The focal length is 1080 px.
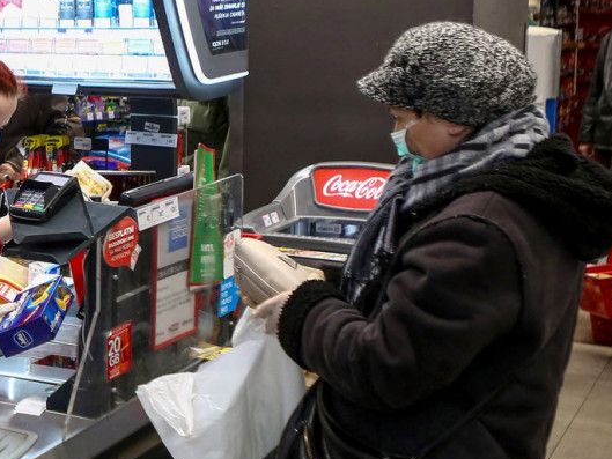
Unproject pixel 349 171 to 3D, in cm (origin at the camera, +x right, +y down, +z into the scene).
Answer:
(14, -19, 354)

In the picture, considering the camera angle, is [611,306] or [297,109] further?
[611,306]

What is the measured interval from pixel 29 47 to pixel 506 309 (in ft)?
11.1

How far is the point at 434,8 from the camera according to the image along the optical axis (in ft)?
12.1

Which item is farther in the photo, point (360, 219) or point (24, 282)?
point (360, 219)

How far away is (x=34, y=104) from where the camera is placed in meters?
4.45

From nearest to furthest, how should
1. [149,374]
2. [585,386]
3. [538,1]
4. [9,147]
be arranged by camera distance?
[149,374], [9,147], [585,386], [538,1]

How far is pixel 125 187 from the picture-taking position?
3708mm

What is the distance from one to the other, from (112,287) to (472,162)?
2.45ft

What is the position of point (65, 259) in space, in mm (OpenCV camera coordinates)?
(-483, 60, 2152)

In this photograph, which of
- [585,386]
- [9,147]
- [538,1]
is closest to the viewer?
[9,147]

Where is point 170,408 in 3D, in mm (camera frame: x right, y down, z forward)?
(-250, 332, 1991)

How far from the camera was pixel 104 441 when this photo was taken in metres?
2.08

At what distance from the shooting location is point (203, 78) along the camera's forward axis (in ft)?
13.4

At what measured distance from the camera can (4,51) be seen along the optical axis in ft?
15.2

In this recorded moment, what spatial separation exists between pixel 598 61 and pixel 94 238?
208 inches

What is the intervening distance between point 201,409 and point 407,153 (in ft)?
1.97

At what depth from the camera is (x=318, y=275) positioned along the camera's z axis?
2089mm

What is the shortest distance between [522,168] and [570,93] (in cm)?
747

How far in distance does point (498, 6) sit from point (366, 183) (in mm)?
883

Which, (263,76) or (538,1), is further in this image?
(538,1)

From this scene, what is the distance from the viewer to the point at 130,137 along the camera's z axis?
4.25m

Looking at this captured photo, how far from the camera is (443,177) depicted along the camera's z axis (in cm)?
182
